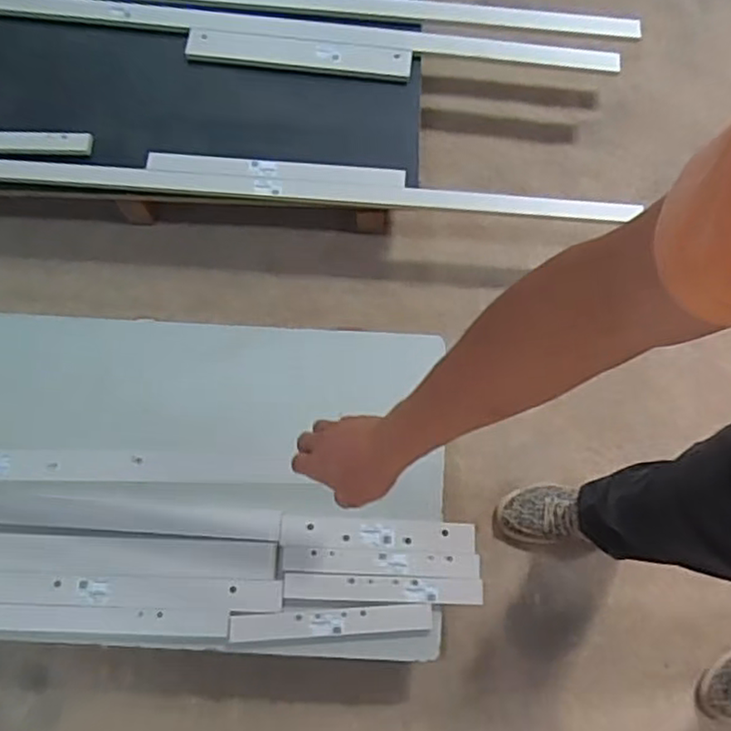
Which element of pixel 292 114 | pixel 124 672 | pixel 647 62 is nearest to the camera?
pixel 124 672

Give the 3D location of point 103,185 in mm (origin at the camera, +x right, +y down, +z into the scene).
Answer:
(-538, -375, 1353)

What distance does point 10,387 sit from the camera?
1193mm

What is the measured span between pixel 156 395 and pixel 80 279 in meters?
0.39

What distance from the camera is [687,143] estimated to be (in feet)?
5.05

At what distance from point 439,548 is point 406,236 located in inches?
27.29

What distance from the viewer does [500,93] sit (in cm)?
157.8

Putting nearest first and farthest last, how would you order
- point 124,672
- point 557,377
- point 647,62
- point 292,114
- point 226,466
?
point 557,377, point 226,466, point 124,672, point 292,114, point 647,62

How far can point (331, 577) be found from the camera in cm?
117.9

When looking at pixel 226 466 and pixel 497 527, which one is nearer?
pixel 226 466

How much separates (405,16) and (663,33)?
644mm

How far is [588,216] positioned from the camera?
51.63 inches

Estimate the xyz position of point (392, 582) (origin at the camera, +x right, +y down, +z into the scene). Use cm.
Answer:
(4.7, 36.9, 117.7)

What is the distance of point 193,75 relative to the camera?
4.700 feet

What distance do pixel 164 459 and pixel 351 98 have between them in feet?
2.78

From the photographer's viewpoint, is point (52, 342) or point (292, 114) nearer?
point (52, 342)

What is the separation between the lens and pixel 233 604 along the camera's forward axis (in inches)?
45.84

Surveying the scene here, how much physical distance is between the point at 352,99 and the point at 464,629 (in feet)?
3.61

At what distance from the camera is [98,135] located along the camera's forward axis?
1392mm

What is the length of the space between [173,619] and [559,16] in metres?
1.45

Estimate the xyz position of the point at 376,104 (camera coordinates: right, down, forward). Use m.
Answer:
(0.024, -0.573, 1.406)

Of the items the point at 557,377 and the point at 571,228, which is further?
the point at 571,228

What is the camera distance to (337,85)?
4.624 feet
